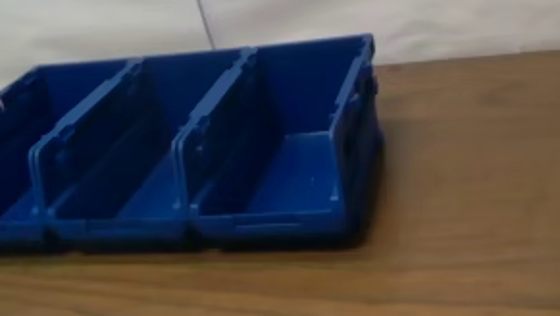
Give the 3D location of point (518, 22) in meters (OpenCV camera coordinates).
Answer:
(0.212, -0.121, 0.532)

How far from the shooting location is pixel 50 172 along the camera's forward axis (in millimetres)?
425

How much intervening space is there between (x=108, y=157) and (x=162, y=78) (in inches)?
3.53

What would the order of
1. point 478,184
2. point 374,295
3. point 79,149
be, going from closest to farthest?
point 374,295 → point 478,184 → point 79,149

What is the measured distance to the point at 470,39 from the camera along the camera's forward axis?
0.55 meters

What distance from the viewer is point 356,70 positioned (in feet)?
1.33

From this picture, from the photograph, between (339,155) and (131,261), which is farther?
(131,261)

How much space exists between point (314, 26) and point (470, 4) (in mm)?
146

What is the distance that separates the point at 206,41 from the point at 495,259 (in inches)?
15.06

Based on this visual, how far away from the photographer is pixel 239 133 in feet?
1.48

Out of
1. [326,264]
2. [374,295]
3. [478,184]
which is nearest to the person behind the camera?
[374,295]

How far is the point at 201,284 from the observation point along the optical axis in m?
0.40

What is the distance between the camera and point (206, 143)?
1.332 ft

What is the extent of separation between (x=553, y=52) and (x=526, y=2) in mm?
61

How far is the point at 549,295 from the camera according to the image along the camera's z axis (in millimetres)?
316

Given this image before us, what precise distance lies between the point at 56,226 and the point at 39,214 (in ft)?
0.04

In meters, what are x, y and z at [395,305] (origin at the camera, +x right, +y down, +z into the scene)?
(0.064, 0.080, 0.341)

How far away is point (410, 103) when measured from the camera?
1.755 feet

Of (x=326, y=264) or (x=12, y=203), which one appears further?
(x=12, y=203)

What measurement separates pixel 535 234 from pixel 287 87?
22.6 cm

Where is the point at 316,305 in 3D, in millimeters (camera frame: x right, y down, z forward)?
(22, 82, 357)

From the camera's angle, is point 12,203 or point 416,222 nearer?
point 416,222

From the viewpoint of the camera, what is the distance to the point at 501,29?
1.771 ft
